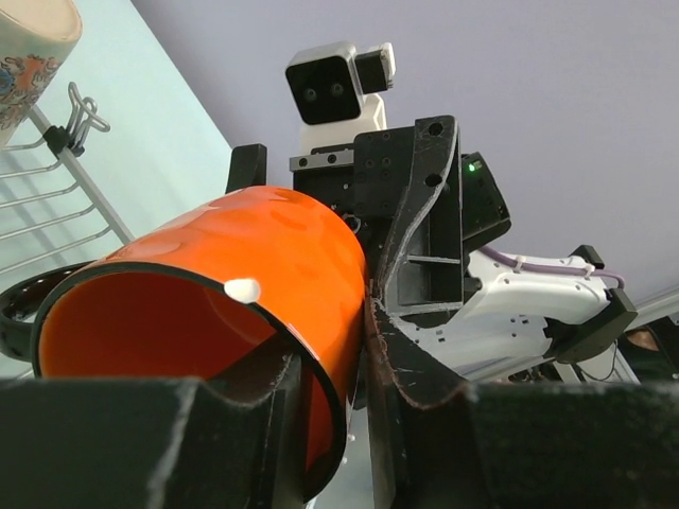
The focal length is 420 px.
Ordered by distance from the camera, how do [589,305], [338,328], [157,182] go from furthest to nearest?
[157,182], [589,305], [338,328]

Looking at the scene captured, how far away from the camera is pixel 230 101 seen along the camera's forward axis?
2.563ft

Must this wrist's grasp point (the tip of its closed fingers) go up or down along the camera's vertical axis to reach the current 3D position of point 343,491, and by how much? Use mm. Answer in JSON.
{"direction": "down", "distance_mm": 306}

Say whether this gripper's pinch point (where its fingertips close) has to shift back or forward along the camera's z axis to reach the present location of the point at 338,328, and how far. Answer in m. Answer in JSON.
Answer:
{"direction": "back", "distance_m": 0.037}

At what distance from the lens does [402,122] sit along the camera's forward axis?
0.726 meters

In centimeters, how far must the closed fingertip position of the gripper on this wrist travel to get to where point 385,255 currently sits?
3.0

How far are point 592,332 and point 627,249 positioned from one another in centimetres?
35.6

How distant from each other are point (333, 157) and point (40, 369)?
0.637 feet

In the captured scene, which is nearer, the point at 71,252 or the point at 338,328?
the point at 338,328

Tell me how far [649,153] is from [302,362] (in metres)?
0.771

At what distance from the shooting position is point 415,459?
0.164ft

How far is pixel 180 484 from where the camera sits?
31mm

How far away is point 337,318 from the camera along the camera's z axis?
0.374 ft

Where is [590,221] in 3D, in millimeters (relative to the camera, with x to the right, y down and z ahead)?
(425, -63, 707)

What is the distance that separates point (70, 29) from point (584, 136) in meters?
0.698

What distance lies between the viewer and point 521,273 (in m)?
0.399

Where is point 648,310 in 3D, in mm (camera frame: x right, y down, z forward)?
(517, 89, 694)

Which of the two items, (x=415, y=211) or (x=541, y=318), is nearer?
(x=415, y=211)

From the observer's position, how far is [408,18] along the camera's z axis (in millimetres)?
672

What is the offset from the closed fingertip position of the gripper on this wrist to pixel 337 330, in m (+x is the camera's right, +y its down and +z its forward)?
(0.000, 0.002, -0.038)

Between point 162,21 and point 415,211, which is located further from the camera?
point 162,21

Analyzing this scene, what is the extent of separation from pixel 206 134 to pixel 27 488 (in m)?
0.746

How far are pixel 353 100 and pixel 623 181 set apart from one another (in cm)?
61.8

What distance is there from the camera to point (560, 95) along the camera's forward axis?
65.8cm

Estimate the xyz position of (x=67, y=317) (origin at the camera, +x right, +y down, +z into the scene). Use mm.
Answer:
(-74, 16, 111)

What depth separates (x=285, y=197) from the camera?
14.7 cm

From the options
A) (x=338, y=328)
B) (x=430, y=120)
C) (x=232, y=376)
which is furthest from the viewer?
(x=430, y=120)
